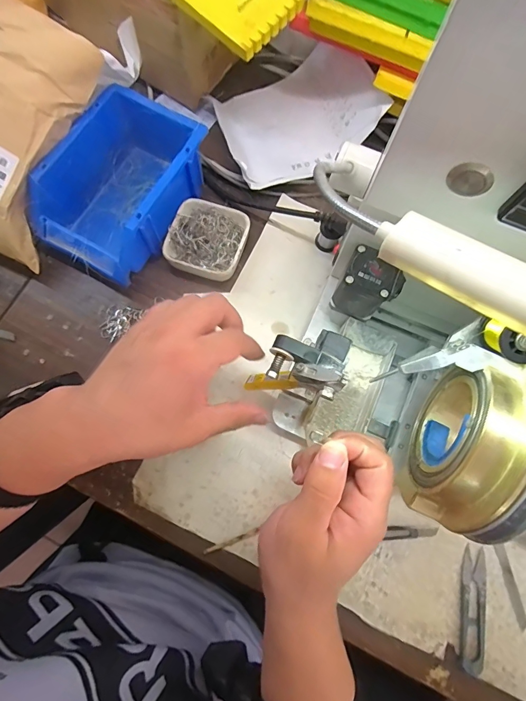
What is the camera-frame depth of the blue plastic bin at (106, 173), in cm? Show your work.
Opposite edges: (166, 108), (65, 254)
True size across the line of sight ≈ 19.5 cm
Size in pixels = sqrt((166 - 65)^2 + (254 - 108)^2) = 178 px
Focal length ≈ 370 px
Depth = focal length * true size / size in pixels = 370 * 19.5 / 178 = 40.5 cm
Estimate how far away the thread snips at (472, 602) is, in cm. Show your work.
Opposite edges: (476, 549), (474, 677)
True size across the line of sight ≈ 11.9 cm
Size in pixels = sqrt((476 - 474)^2 + (677 - 549)^2) = 128 px
Depth = focal length * true size / size in pixels = 370 * 11.9 / 128 = 34.4 cm
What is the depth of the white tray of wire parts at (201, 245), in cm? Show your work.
Opposite edges: (168, 228), (242, 255)
True size across the line of sight ≈ 8.9 cm
Size in pixels = sqrt((242 - 168)^2 + (255 - 228)^2) = 79 px
Depth = focal length * true size / size in pixels = 370 * 8.9 / 79 = 41.7 cm
